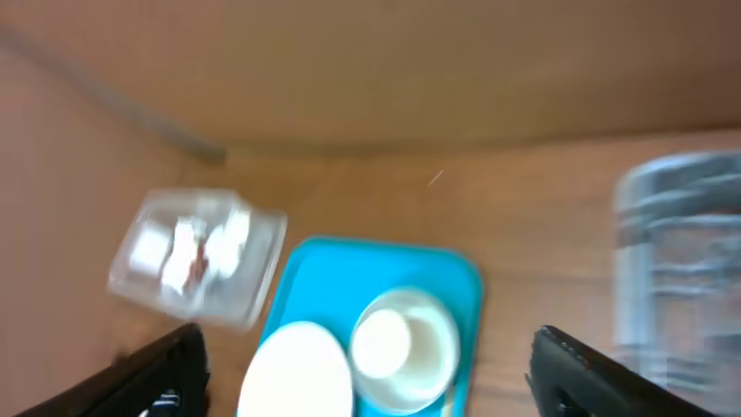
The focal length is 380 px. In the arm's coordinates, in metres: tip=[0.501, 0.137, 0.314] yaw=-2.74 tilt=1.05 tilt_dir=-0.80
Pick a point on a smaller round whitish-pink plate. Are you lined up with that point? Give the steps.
Smaller round whitish-pink plate: pixel (296, 383)
Going straight down, the gripper lands at: (559, 397)
Offset right in the image ≈ -0.309 m
Offset up in the image ≈ 0.020 m
Image right, in the arm's axes = (cos(yaw), sin(yaw)) = (cos(-2.74), sin(-2.74)) = (-0.920, -0.391)
Image up, in the arm's axes = (-sin(yaw), cos(yaw)) = (0.391, -0.920)
Move = offset right × image right + offset up × image up = -0.309 × (-0.920, -0.391) + 0.020 × (0.391, -0.920) = (0.292, 0.102) m
Goal = tip + move = (0.501, 0.137) + (0.292, 0.102) = (0.793, 0.239) m
Distance to move = √(0.292² + 0.102²) = 0.309 m
Lined up (within 0.02 m)? 0.309 ≥ 0.02, so no
